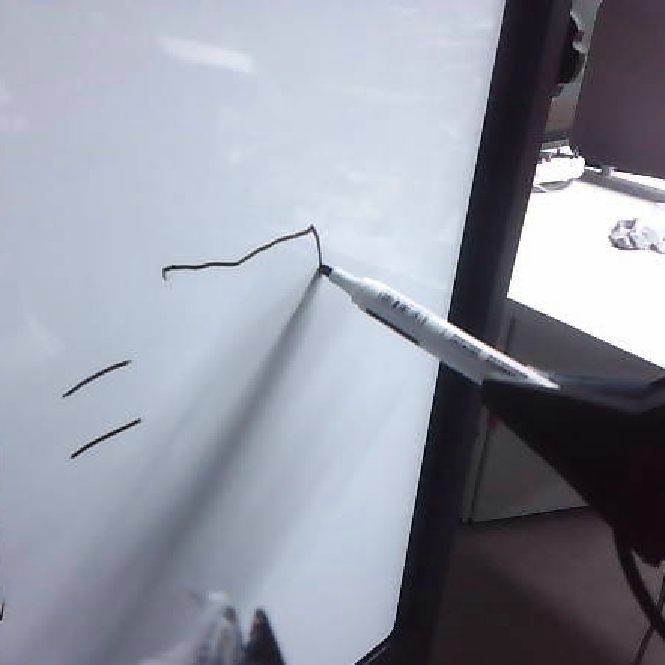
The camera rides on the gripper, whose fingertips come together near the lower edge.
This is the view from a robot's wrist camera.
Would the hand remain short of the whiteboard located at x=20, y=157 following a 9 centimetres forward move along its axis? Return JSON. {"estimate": true}
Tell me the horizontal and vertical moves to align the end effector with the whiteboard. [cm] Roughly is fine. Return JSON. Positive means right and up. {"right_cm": -8, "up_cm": 3}
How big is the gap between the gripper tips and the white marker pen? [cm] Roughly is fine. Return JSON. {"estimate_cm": 20}
